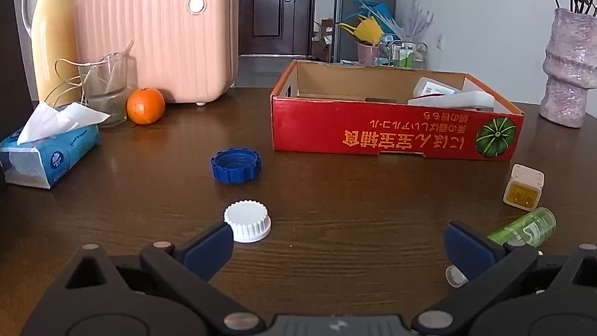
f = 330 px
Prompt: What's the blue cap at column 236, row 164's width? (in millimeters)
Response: Best guess: 52 millimetres.

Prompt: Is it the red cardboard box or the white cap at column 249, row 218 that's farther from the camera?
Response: The red cardboard box.

